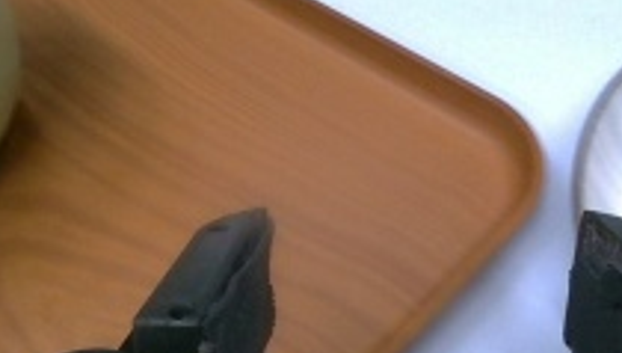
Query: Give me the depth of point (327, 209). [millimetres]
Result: I'd estimate 199 mm.
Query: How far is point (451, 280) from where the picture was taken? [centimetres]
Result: Looks like 17.3 cm.
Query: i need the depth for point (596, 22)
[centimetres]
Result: Roughly 24.5 cm from the viewpoint.
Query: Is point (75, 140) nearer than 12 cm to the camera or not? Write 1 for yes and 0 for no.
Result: 0
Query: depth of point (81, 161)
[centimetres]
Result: Somewhere near 22.6 cm.
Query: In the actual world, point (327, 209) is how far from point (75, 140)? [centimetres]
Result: My estimate is 9.6 cm.
